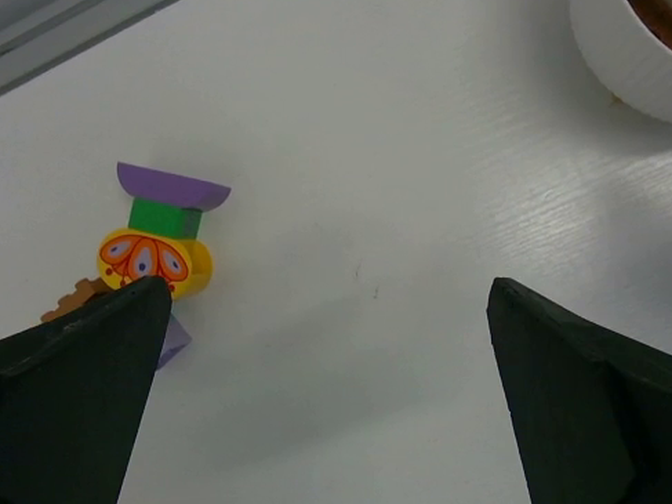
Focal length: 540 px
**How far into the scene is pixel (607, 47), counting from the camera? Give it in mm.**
249 mm.

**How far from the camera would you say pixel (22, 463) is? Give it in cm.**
8.7 cm.

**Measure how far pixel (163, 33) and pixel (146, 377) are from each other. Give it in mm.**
293 mm.

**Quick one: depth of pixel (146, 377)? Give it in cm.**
13.9 cm.

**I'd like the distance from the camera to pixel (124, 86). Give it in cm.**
36.5 cm.

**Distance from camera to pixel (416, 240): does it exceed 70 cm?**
No.

